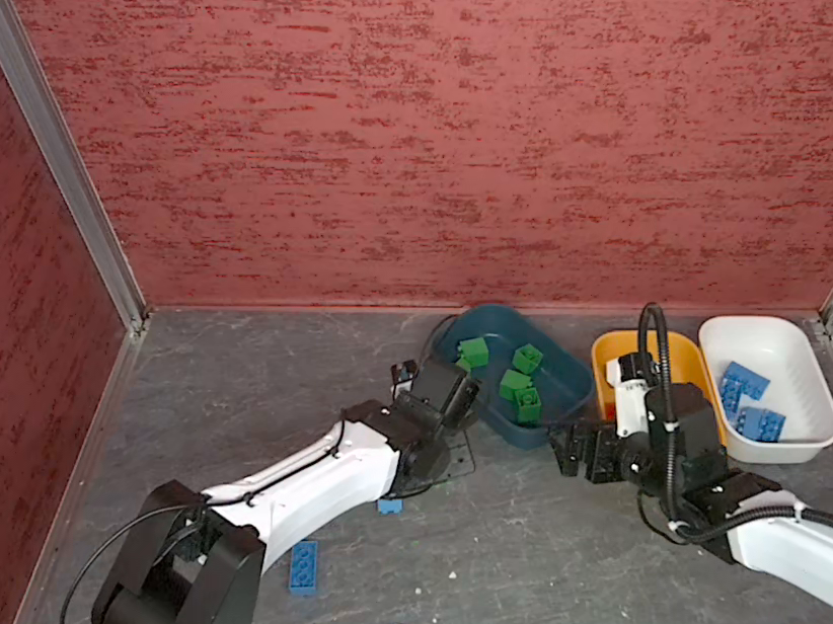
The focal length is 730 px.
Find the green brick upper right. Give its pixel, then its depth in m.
(515, 385), 1.106 m
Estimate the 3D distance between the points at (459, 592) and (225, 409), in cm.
45.7
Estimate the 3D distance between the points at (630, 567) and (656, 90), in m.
0.621
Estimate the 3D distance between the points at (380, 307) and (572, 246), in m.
0.348
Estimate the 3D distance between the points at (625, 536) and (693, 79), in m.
0.602
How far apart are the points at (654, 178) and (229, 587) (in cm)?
84.6
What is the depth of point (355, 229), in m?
1.138
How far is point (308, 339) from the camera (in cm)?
121.1
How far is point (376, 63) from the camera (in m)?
0.927
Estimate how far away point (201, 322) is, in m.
1.231
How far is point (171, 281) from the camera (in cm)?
123.6
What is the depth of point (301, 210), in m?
1.114
